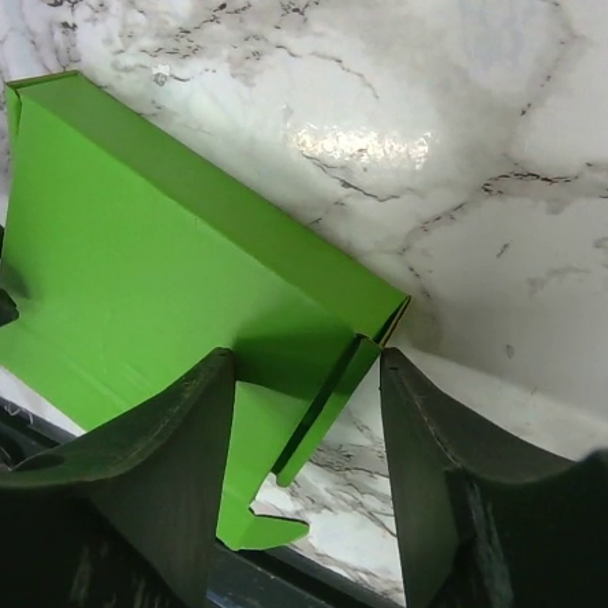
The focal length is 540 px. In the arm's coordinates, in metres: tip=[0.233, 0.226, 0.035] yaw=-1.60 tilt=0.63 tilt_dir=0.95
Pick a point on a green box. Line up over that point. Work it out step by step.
Green box: at (144, 263)
Spot straight below the gripper: (306, 360)
Error right in the image: about -0.050 m
Error up in the image: about 0.022 m
Image right, in the arm's axes = (cos(yaw), sin(yaw)) = (cos(-1.60), sin(-1.60)) = (-0.029, -1.000)
Image up, in the arm's axes = (-sin(yaw), cos(yaw)) = (1.000, -0.029)
Move = error right * image right + error up * image up = -0.050 * (-0.029, -1.000) + 0.022 * (1.000, -0.029) = (0.023, 0.049) m
New position = tip + move = (0.233, 0.226) + (0.023, 0.049) = (0.256, 0.275) m
Distance to move = sqrt(0.023^2 + 0.049^2) = 0.054 m
Lined up before moving (within 0.02 m)? 0.054 >= 0.02, so no
